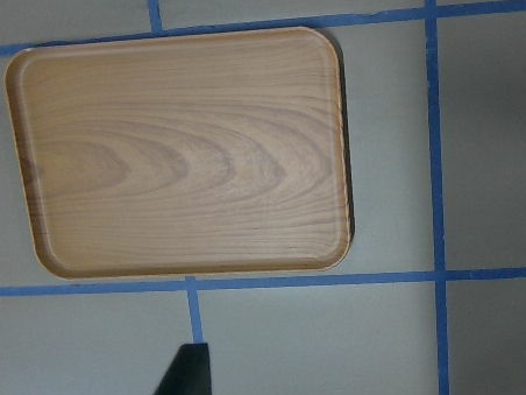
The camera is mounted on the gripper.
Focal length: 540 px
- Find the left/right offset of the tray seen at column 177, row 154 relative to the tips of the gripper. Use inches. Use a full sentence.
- The lateral move that lines the hand up with the tray seen at column 177, row 154 is 6.2 inches left.
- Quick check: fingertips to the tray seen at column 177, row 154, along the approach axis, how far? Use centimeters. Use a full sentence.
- Along where the gripper points, the separation between its tips and the tray seen at column 177, row 154 is 35.2 centimeters.
